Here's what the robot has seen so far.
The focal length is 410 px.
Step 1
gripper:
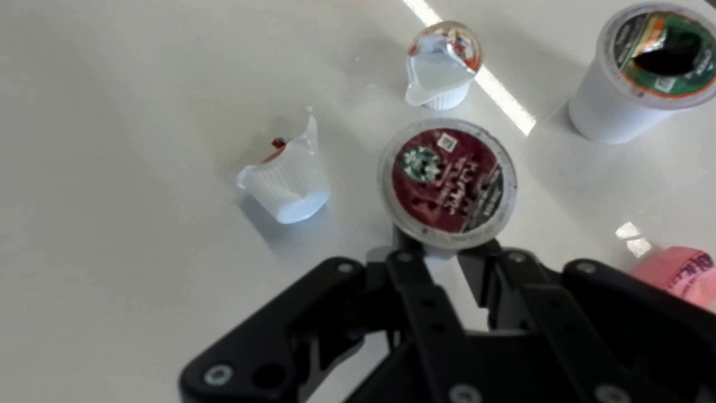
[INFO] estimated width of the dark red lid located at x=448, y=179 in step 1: 4.7 cm
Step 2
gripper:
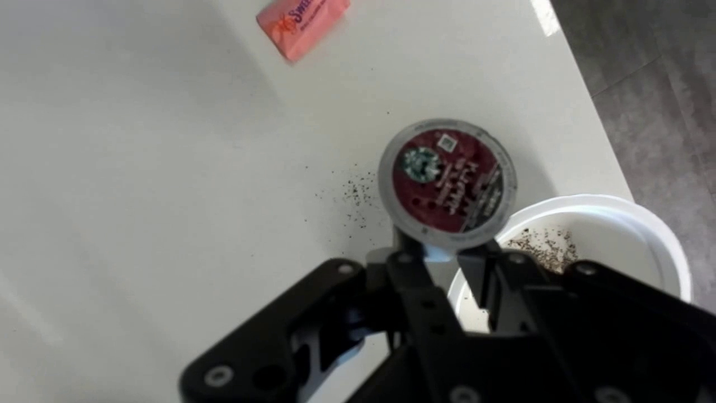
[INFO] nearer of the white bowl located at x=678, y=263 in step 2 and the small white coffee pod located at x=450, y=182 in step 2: The small white coffee pod
